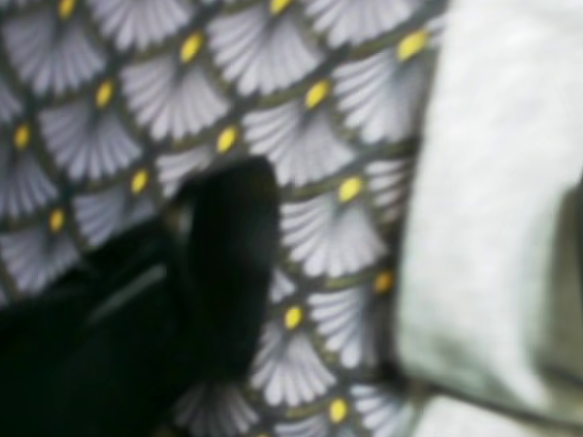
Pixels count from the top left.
the surface at (383, 250) camera range (centimetres):
14.8
the surface at (78, 145) camera range (centimetres):
18.0
the surface at (110, 76) camera range (centimetres):
17.3
the surface at (557, 373) camera range (centimetres):
11.6
the surface at (43, 68) camera range (centimetres):
18.1
the surface at (390, 31) camera range (centimetres):
14.0
